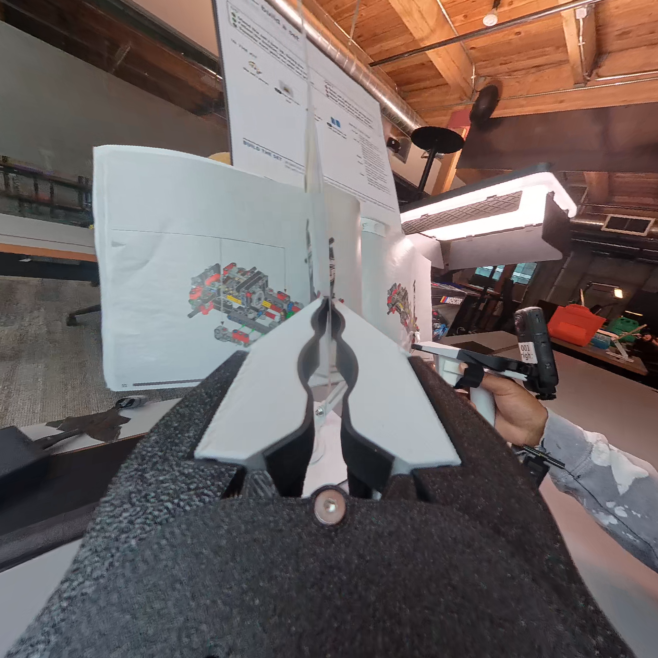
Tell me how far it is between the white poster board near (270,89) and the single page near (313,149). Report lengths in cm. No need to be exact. 24 cm.
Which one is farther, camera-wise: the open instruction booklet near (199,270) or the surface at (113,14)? The surface at (113,14).
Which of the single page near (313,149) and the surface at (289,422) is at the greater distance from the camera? The single page near (313,149).
